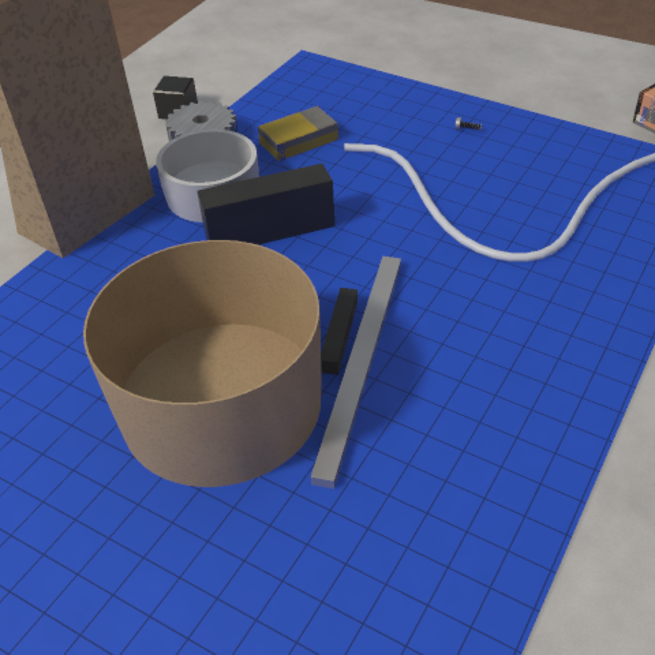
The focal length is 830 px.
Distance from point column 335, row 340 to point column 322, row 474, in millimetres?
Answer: 90
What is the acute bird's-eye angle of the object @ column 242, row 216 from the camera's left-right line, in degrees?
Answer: 18
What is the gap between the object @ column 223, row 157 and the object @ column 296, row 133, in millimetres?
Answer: 25
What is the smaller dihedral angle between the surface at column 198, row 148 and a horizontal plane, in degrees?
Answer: 89
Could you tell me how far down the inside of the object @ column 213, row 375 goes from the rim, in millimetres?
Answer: 62
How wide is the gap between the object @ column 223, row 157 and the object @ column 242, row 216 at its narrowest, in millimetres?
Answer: 12
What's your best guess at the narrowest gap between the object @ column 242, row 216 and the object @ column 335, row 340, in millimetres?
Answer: 70
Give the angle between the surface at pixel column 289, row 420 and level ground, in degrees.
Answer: 87
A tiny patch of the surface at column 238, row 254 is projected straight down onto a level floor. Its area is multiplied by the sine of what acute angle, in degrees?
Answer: 1
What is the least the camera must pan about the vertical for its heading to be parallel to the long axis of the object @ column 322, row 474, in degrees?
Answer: 17
